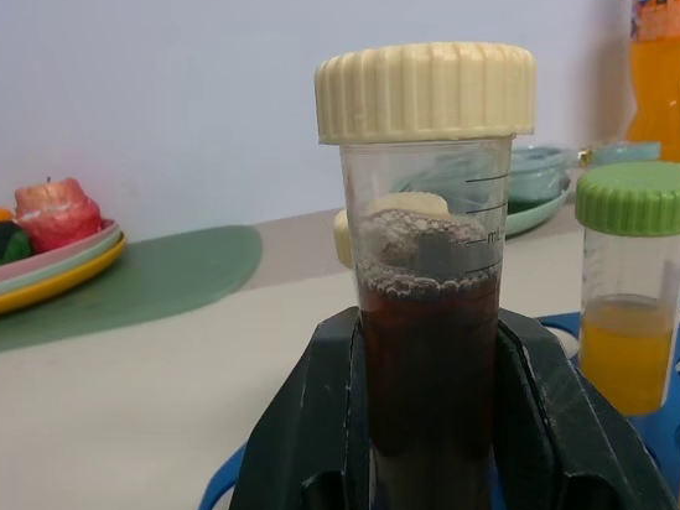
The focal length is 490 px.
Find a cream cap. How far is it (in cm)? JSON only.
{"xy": [416, 92], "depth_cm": 6.4}
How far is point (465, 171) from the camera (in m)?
0.070
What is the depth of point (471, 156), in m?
0.069
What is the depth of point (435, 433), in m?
0.079
